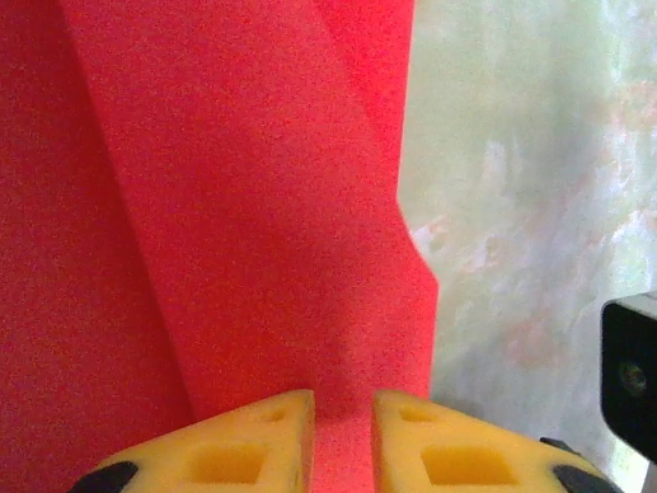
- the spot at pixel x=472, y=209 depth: 13.9cm.
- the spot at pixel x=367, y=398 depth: 10.3cm.
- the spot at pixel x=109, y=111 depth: 6.8cm.
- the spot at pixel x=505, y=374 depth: 17.3cm.
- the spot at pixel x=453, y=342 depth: 14.5cm.
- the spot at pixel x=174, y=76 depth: 7.0cm.
